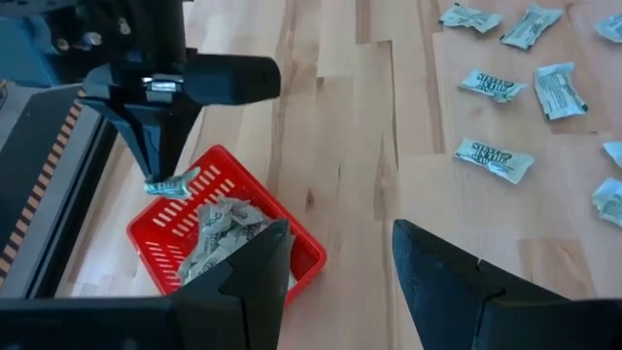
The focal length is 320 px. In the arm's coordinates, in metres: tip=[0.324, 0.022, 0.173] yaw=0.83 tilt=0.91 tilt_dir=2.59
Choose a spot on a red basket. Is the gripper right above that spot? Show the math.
Red basket: pixel (162, 229)
Going straight down, the gripper lands at: (377, 307)
Offset right in the picture: about -0.189 m
Offset up in the picture: about 0.070 m
Picture right, in the arm's axes = (cos(yaw), sin(yaw)) = (cos(0.83), sin(0.83)) = (0.675, 0.738)
Picture up, in the arm's axes = (-sin(yaw), cos(yaw)) = (-0.738, 0.675)
Move = offset right * picture right + offset up * picture up = -0.189 * (0.675, 0.738) + 0.070 * (-0.738, 0.675) = (-0.179, -0.092) m
Goal = tip + move = (0.324, 0.022) + (-0.179, -0.092) = (0.145, -0.070) m
Distance to move = sqrt((-0.179)^2 + (-0.092)^2) = 0.201 m
Lined up (within 0.02 m)? 0.201 >= 0.02, so no
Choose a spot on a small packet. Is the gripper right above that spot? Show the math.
Small packet: pixel (506, 163)
Going straight down, the gripper lands at: (377, 307)
Offset right in the picture: about 0.119 m
Offset up in the picture: about 0.104 m
Picture right, in the arm's axes = (cos(yaw), sin(yaw)) = (cos(0.83), sin(0.83)) = (0.675, 0.738)
Picture up, in the arm's axes = (-sin(yaw), cos(yaw)) = (-0.738, 0.675)
Move = offset right * picture right + offset up * picture up = 0.119 * (0.675, 0.738) + 0.104 * (-0.738, 0.675) = (0.004, 0.158) m
Goal = tip + move = (0.324, 0.022) + (0.004, 0.158) = (0.328, 0.180) m
Distance to move = sqrt(0.004^2 + 0.158^2) = 0.158 m
Lined up (within 0.02 m)? 0.158 >= 0.02, so no
